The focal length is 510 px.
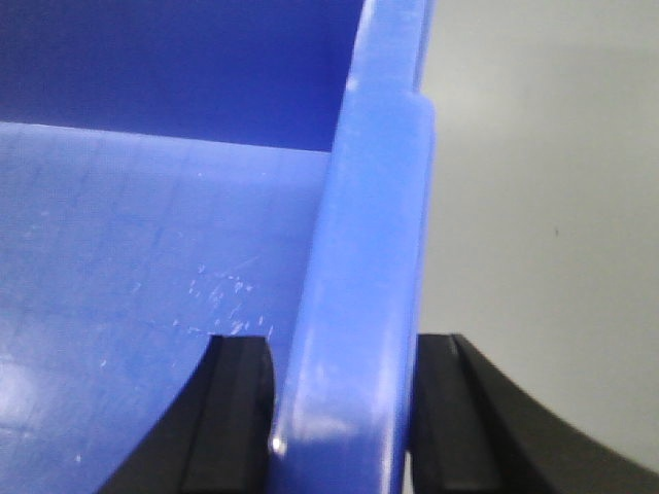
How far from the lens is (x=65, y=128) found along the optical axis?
340mm

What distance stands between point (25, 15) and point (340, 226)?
248 millimetres

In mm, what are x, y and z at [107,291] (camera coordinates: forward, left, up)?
(272, 117, -33)

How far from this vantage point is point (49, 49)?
10.02 inches

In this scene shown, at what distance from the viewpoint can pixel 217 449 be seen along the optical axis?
7.8cm

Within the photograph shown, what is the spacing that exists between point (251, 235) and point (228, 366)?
8.09 inches

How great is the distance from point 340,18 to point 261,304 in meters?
0.156

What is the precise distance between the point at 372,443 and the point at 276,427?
0.054ft

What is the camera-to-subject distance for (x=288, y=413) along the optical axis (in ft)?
0.286

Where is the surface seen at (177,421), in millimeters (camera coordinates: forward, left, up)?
(83, 24, -31)

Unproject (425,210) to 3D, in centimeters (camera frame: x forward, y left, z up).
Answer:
(10.8, -2.1, 0.4)

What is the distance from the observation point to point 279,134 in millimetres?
287

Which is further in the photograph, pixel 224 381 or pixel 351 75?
pixel 351 75

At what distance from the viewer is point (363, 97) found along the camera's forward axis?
0.118 m

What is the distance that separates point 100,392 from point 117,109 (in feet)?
0.499

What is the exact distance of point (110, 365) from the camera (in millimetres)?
270

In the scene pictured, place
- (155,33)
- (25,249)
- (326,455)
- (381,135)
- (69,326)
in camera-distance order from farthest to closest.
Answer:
1. (25,249)
2. (69,326)
3. (155,33)
4. (381,135)
5. (326,455)

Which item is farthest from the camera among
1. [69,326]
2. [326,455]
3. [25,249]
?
[25,249]

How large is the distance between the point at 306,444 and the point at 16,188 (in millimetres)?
318

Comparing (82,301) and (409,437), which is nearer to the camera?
(409,437)

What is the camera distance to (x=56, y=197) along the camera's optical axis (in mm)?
317

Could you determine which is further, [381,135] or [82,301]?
[82,301]

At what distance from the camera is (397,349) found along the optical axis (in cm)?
9.1
